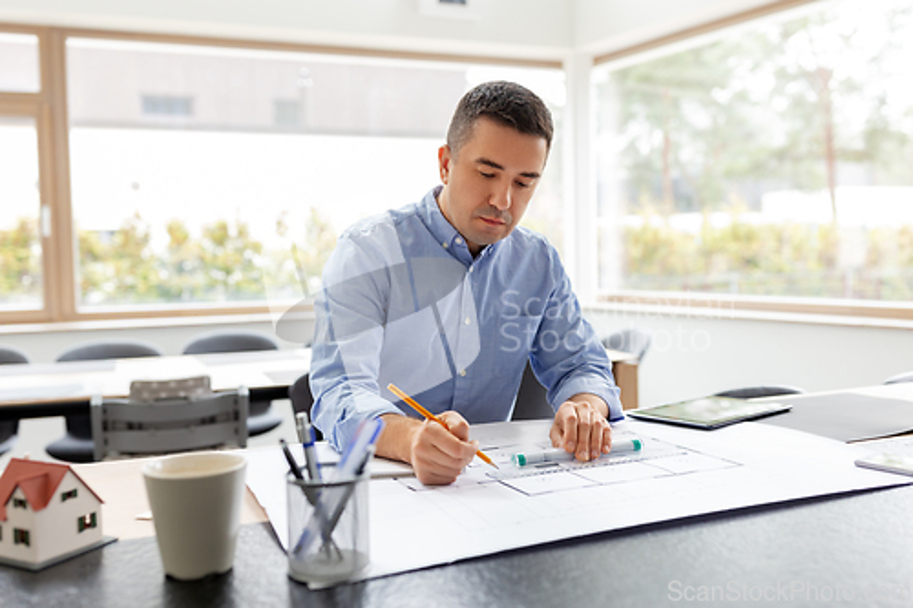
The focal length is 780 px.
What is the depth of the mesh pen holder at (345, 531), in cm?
73.8
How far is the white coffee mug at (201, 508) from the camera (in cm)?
73.7
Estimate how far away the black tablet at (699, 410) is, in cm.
151.9
